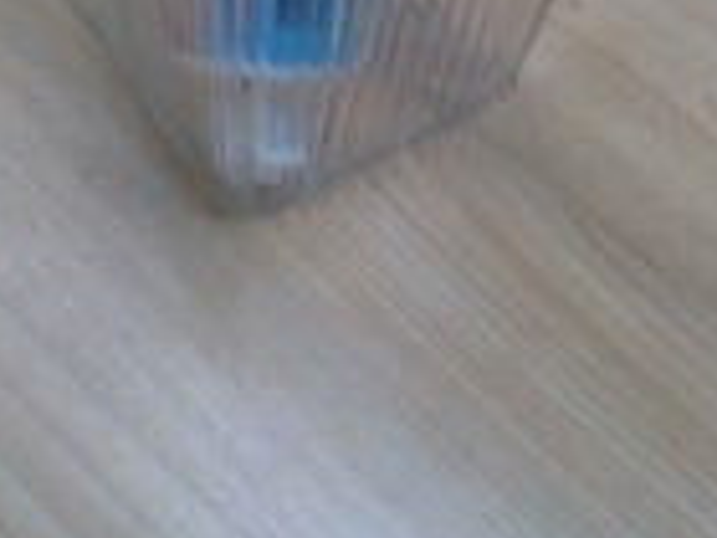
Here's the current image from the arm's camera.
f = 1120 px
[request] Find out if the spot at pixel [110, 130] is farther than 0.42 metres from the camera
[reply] Nope
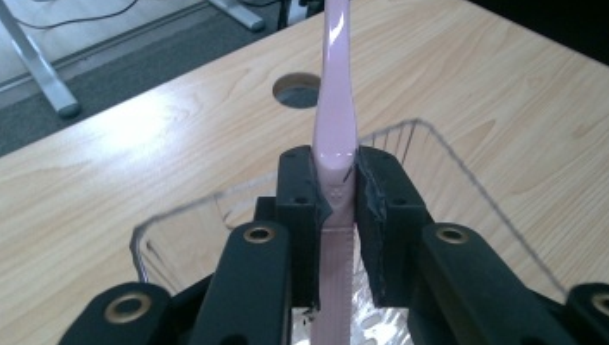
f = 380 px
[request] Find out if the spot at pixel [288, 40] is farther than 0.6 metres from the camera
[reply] Nope
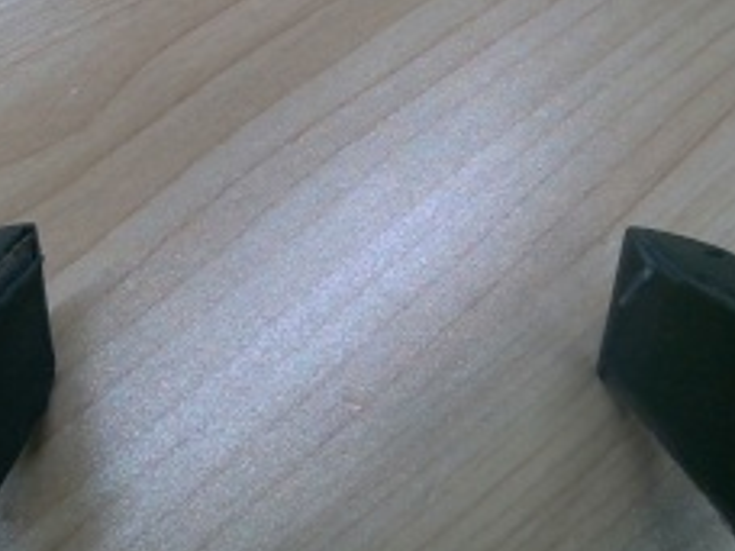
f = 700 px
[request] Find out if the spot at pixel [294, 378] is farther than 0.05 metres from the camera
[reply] Yep
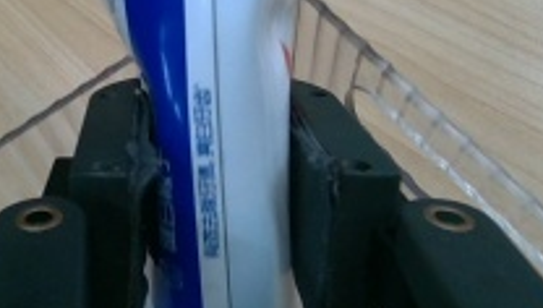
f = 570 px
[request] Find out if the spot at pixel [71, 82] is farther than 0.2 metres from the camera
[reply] Yep
